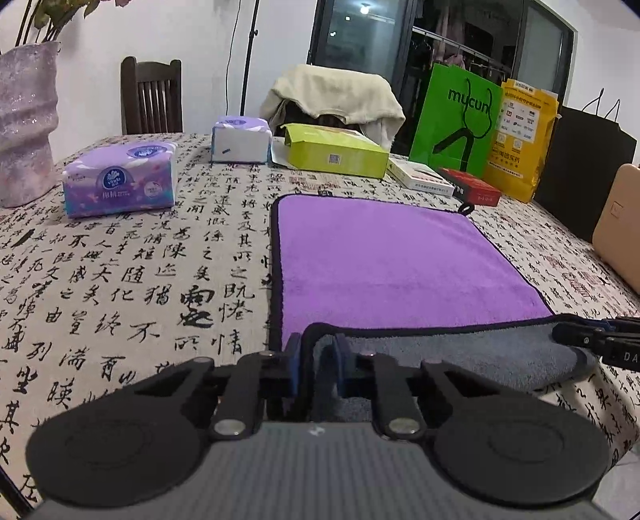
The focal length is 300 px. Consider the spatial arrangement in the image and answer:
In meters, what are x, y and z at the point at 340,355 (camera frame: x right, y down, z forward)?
(0.008, 0.032, 0.105)

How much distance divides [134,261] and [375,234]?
0.244 meters

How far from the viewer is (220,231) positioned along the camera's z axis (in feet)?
0.940

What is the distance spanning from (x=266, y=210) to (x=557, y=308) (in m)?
0.372

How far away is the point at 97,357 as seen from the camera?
14.4 cm

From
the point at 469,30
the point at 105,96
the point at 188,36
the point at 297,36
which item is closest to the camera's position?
the point at 105,96

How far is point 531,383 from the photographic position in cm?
15.3

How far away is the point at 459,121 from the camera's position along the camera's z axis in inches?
22.88

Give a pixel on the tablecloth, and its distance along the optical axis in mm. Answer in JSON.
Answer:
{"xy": [120, 280], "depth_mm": 202}

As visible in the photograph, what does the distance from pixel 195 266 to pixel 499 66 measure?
12.022ft

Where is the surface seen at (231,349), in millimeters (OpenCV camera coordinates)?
(-54, 51, 175)

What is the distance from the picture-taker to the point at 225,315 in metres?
0.197

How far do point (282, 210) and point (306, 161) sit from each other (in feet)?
0.619

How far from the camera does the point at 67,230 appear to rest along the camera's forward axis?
24.1 centimetres

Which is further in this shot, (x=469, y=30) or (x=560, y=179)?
(x=469, y=30)

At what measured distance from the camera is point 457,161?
2.106ft

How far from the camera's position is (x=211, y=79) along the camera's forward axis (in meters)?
1.412

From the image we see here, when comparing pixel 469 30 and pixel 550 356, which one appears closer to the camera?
pixel 550 356
